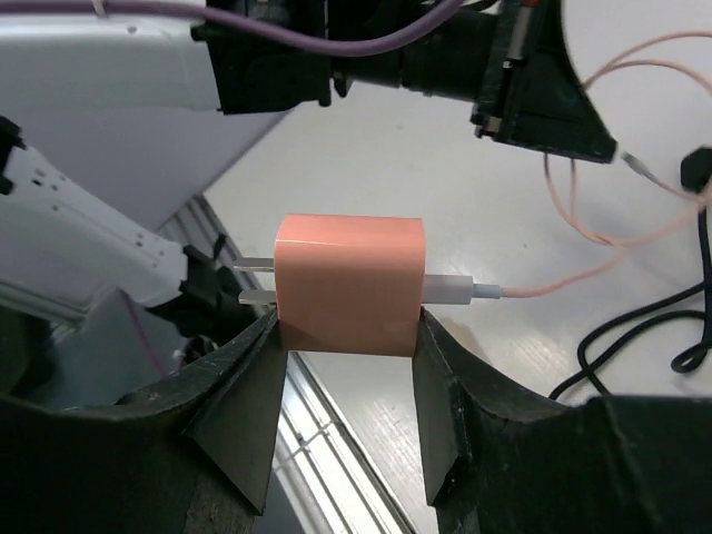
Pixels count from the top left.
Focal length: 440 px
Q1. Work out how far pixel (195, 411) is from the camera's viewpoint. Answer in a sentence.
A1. Looking through the camera, pixel (195, 411) is about 0.072 m away.

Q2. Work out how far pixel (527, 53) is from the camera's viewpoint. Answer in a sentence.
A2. Looking through the camera, pixel (527, 53) is about 0.267 m away.

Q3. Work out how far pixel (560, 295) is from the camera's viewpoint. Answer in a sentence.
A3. Looking through the camera, pixel (560, 295) is about 0.456 m away.

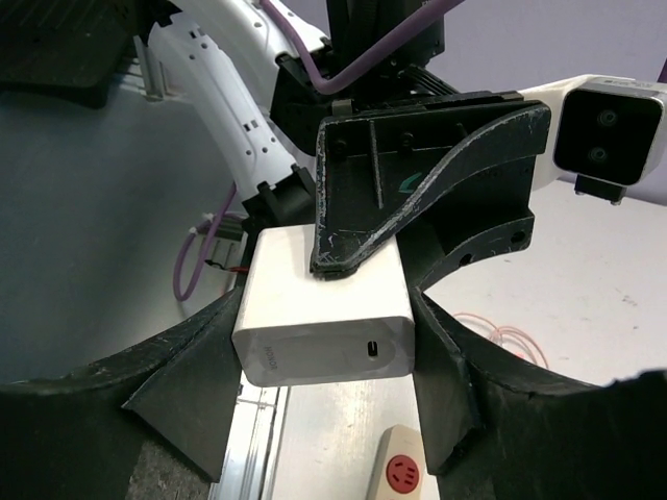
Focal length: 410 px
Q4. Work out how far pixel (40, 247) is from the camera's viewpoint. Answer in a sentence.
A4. Looking through the camera, pixel (40, 247) is about 0.518 m away.

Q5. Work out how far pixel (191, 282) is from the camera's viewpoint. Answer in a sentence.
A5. Looking through the camera, pixel (191, 282) is about 0.520 m away.

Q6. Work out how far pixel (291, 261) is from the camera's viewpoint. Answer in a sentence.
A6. Looking through the camera, pixel (291, 261) is about 0.143 m away.

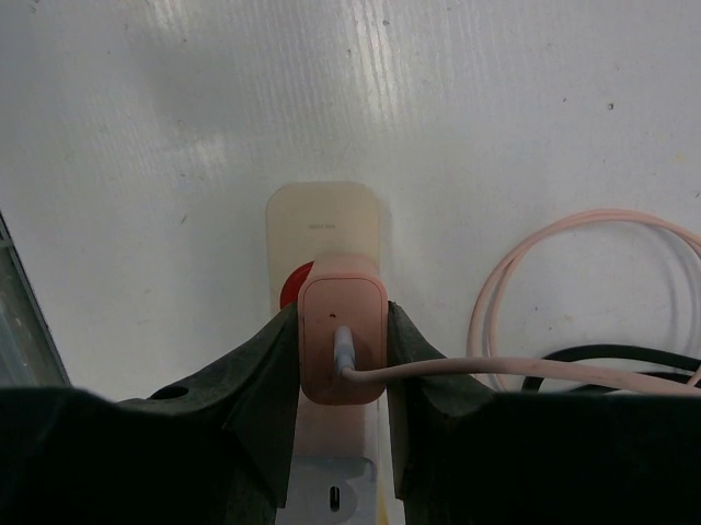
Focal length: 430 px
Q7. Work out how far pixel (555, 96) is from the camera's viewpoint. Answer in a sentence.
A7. Looking through the camera, pixel (555, 96) is about 0.187 m away.

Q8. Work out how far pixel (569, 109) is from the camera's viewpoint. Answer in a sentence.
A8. Looking through the camera, pixel (569, 109) is about 0.189 m away.

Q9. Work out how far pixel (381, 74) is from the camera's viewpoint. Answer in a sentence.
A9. Looking through the camera, pixel (381, 74) is about 0.181 m away.

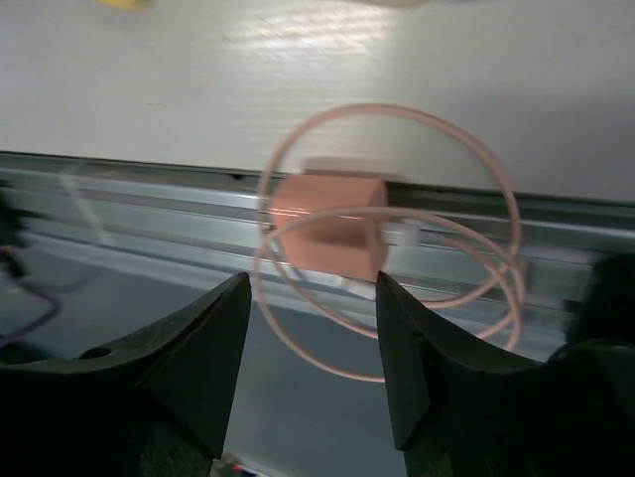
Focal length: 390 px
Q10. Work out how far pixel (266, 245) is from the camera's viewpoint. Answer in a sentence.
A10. Looking through the camera, pixel (266, 245) is about 0.218 m away.

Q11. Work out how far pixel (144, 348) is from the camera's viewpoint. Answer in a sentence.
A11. Looking through the camera, pixel (144, 348) is about 0.080 m away.

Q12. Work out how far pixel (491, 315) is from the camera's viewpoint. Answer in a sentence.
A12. Looking through the camera, pixel (491, 315) is about 0.191 m away.

